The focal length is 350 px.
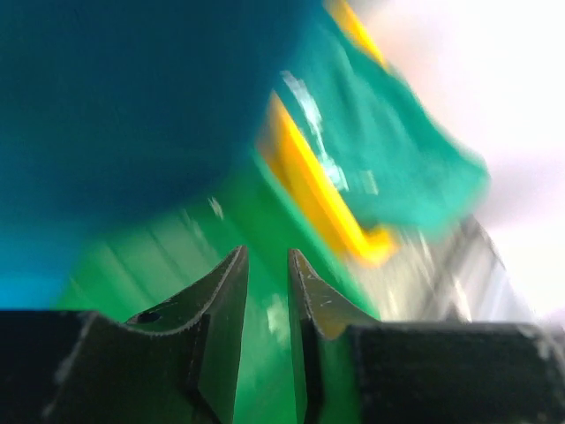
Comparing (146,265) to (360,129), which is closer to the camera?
(146,265)

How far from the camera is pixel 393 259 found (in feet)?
1.267

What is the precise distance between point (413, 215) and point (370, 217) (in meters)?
0.036

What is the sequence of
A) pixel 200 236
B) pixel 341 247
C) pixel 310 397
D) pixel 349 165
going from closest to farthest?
pixel 310 397
pixel 200 236
pixel 341 247
pixel 349 165

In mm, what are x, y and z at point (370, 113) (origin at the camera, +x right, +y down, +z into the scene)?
(99, -111, 381)

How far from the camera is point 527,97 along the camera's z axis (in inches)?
16.21

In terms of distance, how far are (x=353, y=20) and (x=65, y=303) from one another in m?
0.455

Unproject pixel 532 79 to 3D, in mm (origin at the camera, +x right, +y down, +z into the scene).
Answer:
(296, -158, 402)

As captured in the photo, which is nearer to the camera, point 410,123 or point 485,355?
point 485,355

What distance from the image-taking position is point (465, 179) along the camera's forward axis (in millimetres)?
374

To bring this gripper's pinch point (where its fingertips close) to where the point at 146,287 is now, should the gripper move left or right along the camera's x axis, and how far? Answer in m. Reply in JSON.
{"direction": "left", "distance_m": 0.083}

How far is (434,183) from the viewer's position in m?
0.364

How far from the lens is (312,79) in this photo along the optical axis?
371mm

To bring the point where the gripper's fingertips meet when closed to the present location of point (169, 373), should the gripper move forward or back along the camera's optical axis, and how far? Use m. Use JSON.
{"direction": "back", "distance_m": 0.094}

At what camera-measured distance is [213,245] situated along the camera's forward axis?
265 millimetres

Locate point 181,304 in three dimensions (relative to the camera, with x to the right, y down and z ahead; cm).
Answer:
(-2.4, 2.2, 8.4)

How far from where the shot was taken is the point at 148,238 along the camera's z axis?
0.787 ft

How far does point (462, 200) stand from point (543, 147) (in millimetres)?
170

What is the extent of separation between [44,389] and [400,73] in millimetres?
537

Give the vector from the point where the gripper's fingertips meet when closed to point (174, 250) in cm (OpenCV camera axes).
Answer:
(-7.0, 0.8, 9.7)

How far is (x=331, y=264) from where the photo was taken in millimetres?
248

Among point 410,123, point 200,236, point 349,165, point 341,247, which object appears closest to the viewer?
point 200,236

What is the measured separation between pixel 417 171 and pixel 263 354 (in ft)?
0.857

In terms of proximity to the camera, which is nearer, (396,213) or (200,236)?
(200,236)

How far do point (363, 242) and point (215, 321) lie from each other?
203mm

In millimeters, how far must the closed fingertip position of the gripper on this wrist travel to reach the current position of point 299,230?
102

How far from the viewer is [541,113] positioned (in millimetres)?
410
